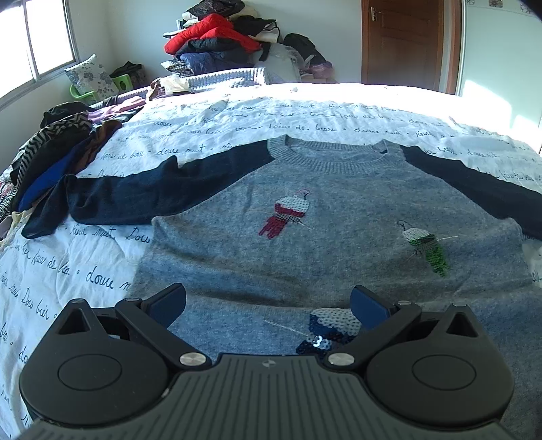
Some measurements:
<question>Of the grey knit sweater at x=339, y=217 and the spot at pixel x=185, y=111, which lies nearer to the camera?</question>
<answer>grey knit sweater at x=339, y=217</answer>
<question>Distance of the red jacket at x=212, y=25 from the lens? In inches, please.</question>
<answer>51.9</answer>
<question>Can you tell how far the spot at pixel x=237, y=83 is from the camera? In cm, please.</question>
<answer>86.1</answer>
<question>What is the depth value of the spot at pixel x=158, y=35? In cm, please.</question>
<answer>186.2</answer>
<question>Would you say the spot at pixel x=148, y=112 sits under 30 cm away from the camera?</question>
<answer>no</answer>
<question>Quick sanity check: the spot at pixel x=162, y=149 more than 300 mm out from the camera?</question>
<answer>yes</answer>
